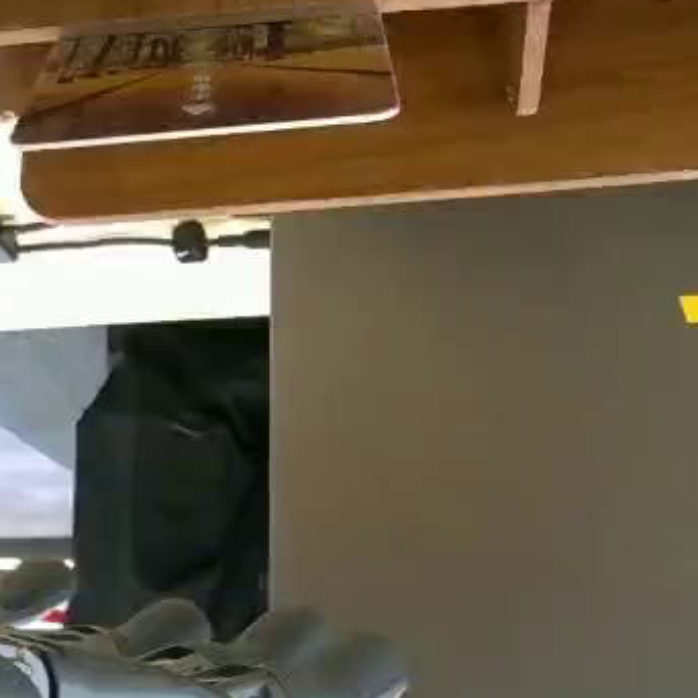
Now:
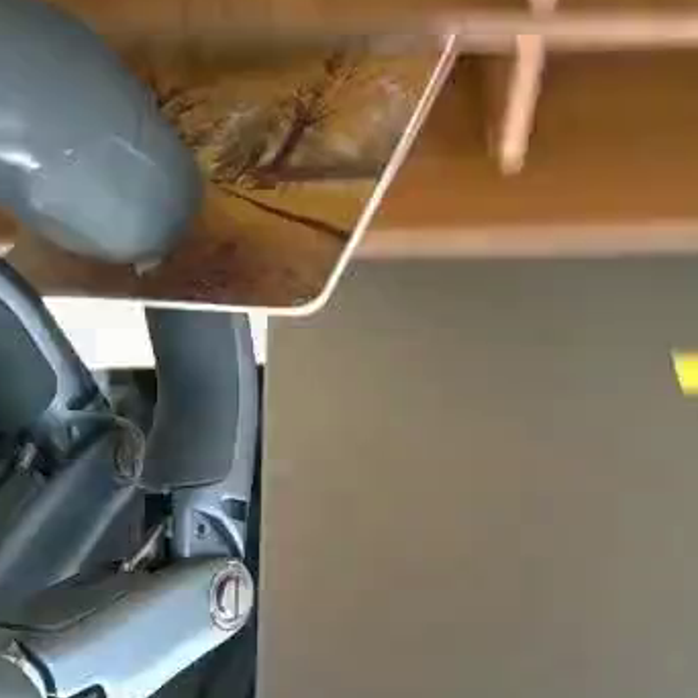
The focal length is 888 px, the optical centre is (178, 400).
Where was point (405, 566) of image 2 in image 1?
[411, 505]
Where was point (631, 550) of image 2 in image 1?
[637, 484]
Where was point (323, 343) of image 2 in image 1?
[326, 289]
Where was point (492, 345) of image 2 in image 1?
[496, 286]
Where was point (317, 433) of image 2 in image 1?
[321, 377]
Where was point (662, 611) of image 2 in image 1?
[668, 543]
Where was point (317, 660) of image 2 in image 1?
[325, 598]
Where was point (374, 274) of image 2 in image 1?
[376, 219]
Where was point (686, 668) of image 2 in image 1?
[692, 597]
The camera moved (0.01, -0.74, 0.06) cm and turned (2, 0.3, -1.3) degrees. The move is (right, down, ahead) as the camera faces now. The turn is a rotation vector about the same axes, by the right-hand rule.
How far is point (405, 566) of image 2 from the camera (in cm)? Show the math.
Same point in image 1: (411, 505)
Lens distortion: small
Corrected for the turn = (411, 505) rotated by (-2, -0.3, 1.3) degrees = (404, 542)
Disparity in y = 542 - 566 = -24 px
Pixels from centre = 542 - 400 = 142 px
Depth = (focal length * move down - pixels from centre * move ahead) / disparity = (888 * (-0.74) - 142 * 0.06) / (-24) = (-657.12 - 8.52) / (-24) = -665.64 / (-24) = 27.7 cm
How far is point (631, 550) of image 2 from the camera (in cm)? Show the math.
Same point in image 1: (637, 484)
Lens distortion: small
Corrected for the turn = (637, 484) rotated by (-2, -0.3, 1.3) degrees = (631, 525)
Disparity in y = 525 - 550 = -25 px
Pixels from centre = 525 - 400 = 125 px
Depth = (focal length * move down - pixels from centre * move ahead) / disparity = (888 * (-0.74) - 125 * 0.06) / (-25) = (-657.12 - 7.5) / (-25) = -664.62 / (-25) = 26.6 cm
